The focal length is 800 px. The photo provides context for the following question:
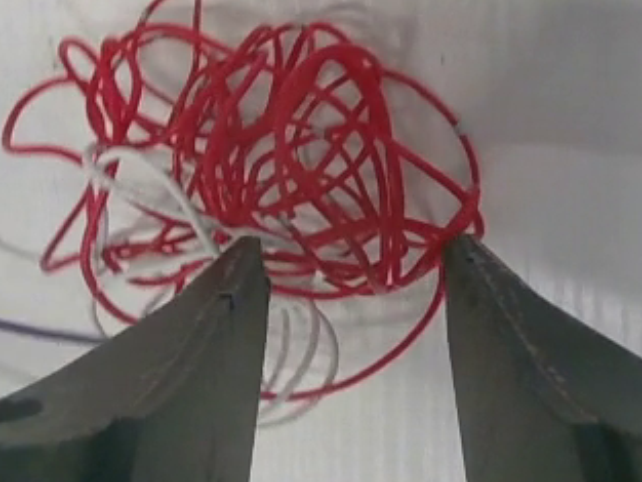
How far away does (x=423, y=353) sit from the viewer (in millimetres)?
190

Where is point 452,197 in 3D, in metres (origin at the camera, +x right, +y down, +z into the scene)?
(0.029, -0.009, 0.172)

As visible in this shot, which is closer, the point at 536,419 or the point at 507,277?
the point at 536,419

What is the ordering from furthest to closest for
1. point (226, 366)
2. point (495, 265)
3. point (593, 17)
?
point (593, 17), point (495, 265), point (226, 366)

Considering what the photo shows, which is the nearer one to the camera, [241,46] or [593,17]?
[593,17]

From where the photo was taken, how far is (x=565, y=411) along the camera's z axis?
7.1 cm

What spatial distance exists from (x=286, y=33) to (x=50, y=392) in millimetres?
113

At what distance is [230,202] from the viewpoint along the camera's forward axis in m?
0.177

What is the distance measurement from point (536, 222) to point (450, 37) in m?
0.043

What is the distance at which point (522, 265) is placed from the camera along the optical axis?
0.172 meters

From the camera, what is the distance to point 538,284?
17.1cm

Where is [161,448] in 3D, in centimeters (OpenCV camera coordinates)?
(-1.4, 1.8, 7.3)

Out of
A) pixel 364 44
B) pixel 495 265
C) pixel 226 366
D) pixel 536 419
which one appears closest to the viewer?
pixel 536 419

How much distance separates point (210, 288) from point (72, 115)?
0.117 meters

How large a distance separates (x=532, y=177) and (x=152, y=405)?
10.9cm

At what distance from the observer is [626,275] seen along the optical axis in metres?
0.162

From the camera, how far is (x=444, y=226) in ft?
0.575

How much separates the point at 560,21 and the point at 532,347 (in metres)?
0.083

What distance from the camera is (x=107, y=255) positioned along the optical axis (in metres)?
0.222

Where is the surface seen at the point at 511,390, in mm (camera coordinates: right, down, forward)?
(20, 16, 85)

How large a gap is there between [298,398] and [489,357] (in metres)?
0.118

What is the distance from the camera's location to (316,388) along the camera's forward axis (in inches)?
8.17

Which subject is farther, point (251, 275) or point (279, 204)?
point (279, 204)
